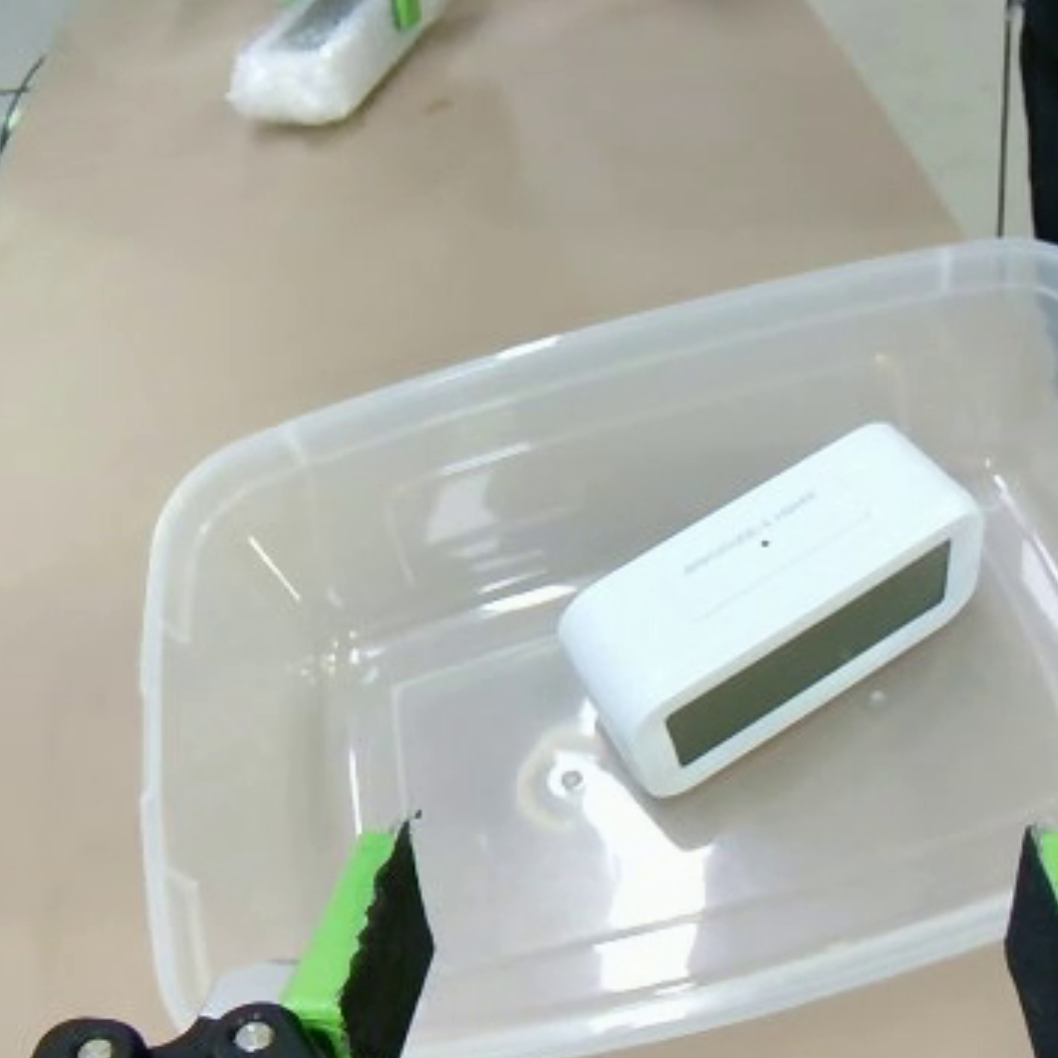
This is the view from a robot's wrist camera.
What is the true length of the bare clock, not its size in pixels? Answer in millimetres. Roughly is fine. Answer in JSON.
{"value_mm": 132}
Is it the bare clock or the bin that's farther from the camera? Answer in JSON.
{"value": "bin"}
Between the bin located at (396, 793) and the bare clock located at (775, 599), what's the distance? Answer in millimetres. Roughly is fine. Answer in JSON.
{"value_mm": 159}
